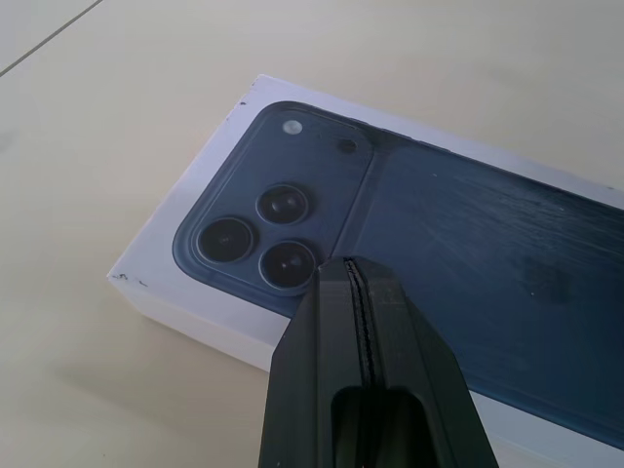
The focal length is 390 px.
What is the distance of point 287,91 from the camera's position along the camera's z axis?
0.138m

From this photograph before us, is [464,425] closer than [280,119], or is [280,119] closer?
[464,425]

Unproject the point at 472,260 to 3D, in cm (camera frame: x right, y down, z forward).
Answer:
(4.6, 0.8, 11.1)

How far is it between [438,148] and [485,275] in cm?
4.8

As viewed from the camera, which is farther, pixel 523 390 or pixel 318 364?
pixel 523 390

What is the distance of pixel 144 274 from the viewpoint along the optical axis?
0.338 feet

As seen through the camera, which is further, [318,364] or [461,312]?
[461,312]

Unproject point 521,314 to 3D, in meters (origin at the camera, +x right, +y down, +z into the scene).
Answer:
(0.056, 0.022, 0.103)

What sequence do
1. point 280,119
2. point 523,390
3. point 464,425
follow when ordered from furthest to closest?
1. point 280,119
2. point 523,390
3. point 464,425

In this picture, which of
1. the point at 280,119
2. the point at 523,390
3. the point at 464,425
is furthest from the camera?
the point at 280,119

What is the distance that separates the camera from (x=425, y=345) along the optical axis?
66 mm

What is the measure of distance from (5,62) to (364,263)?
211 millimetres

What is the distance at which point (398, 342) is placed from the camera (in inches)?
2.52

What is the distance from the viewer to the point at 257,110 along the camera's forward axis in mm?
132

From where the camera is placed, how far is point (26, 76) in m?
0.182

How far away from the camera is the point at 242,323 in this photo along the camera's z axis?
9.6cm

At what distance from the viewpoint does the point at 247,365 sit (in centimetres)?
11.6

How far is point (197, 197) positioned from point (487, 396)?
9.4cm

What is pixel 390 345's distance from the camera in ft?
0.208

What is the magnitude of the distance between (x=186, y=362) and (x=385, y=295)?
73 millimetres

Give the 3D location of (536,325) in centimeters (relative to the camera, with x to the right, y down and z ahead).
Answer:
(6.0, 2.4, 10.2)

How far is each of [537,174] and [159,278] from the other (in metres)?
0.126

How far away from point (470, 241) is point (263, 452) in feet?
0.282
